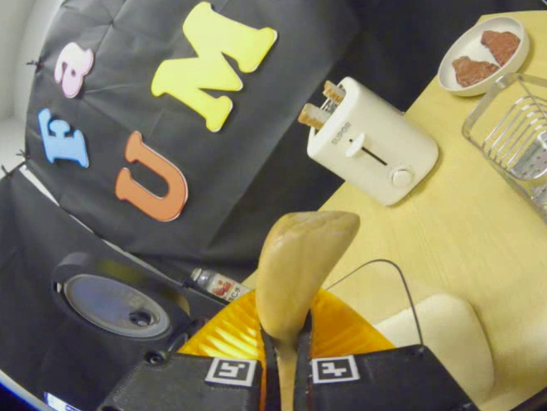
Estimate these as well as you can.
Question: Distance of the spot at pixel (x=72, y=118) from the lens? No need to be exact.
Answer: 0.75 metres, roughly.

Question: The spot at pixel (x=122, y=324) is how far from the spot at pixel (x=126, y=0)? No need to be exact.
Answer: approx 1.01 metres

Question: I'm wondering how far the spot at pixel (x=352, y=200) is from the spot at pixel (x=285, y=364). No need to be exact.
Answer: That's roughly 0.52 metres.

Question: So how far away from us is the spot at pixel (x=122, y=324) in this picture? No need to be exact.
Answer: I'd say 0.37 metres.

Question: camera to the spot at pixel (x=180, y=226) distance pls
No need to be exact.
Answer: I'd estimate 0.89 metres.

